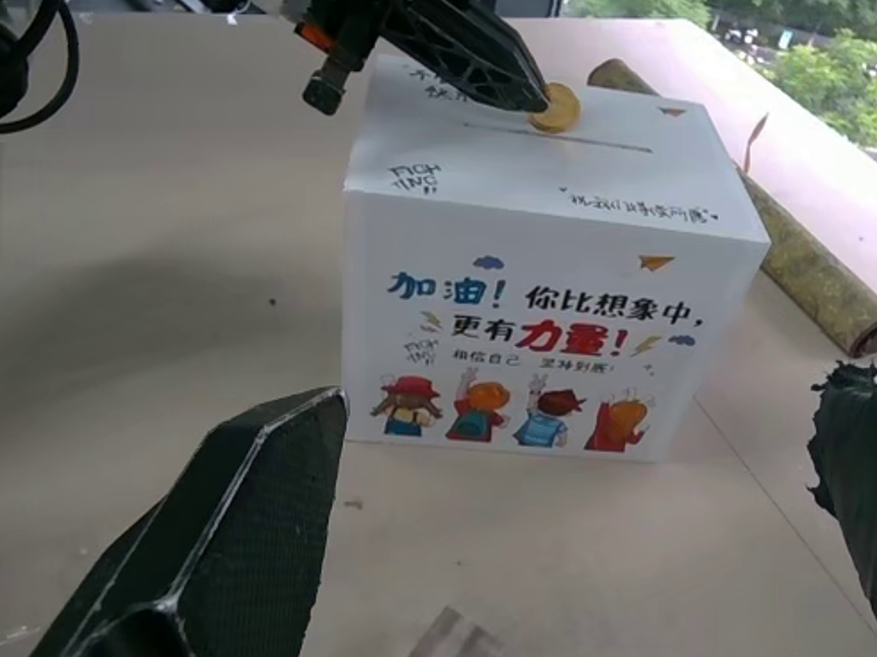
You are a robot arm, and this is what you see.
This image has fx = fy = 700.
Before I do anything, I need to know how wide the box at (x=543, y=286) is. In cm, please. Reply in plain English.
The box at (x=543, y=286) is approximately 17.4 cm in width.

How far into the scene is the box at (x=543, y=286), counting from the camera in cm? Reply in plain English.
Seen from the camera, the box at (x=543, y=286) lies at a depth of 30.2 cm.

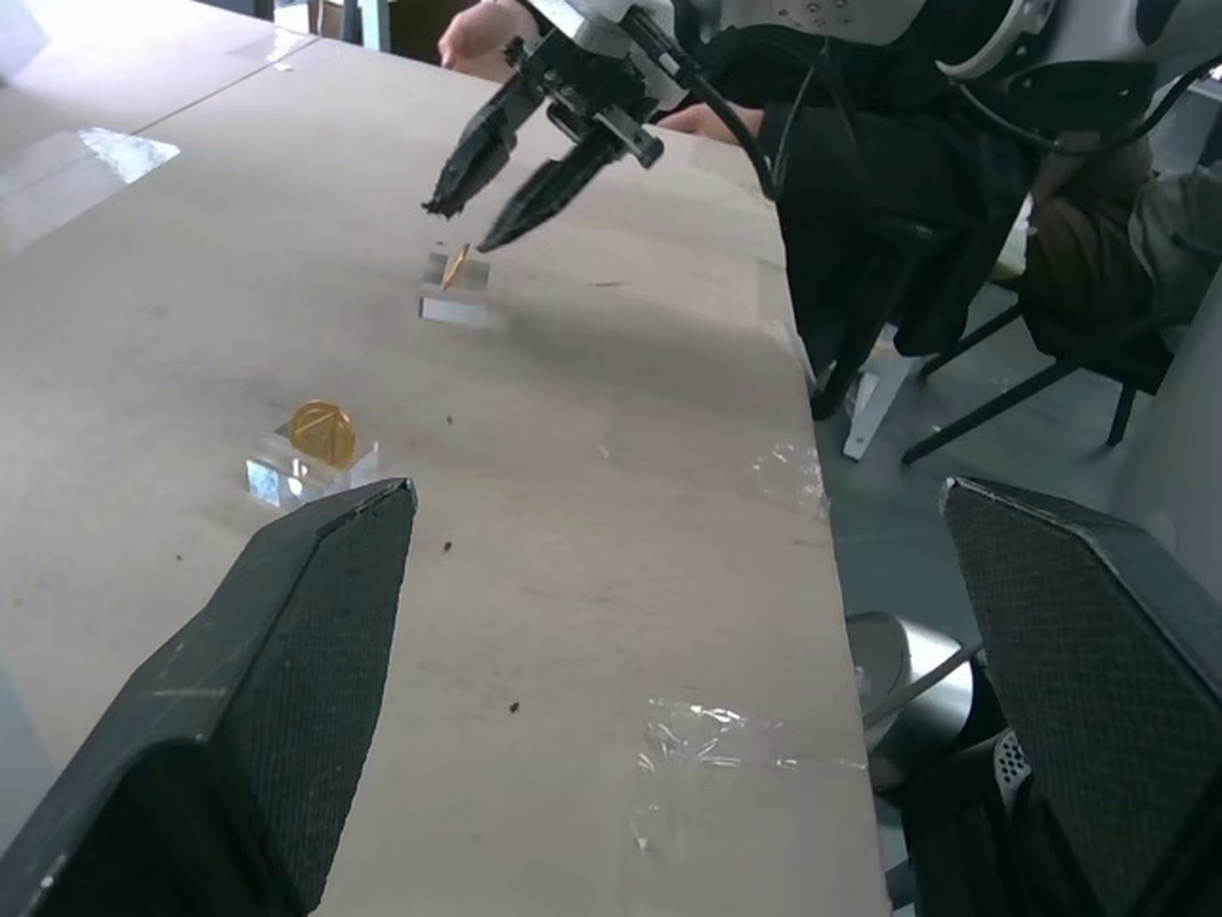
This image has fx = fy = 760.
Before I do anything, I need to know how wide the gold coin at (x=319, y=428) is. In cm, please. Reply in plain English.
The gold coin at (x=319, y=428) is approximately 2.1 cm in width.

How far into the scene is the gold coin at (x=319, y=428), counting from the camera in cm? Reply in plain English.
Seen from the camera, the gold coin at (x=319, y=428) lies at a depth of 23.7 cm.

